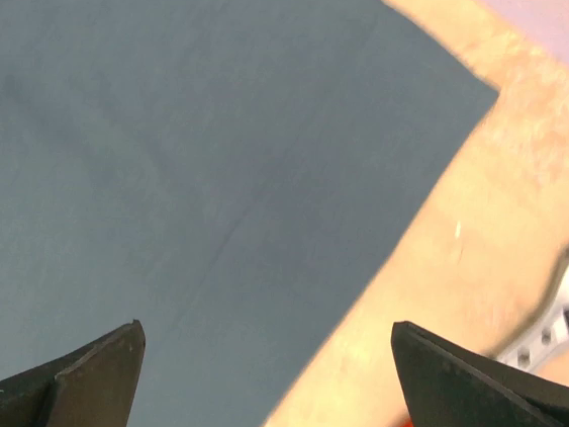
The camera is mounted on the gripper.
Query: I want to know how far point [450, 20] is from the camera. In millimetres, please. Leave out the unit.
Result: 315
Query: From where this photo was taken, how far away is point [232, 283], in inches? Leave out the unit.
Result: 11.5
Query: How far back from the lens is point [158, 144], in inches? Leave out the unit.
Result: 11.6
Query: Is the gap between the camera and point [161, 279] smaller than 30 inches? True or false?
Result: True
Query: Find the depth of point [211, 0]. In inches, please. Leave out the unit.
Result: 12.1
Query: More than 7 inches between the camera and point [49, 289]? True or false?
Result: True
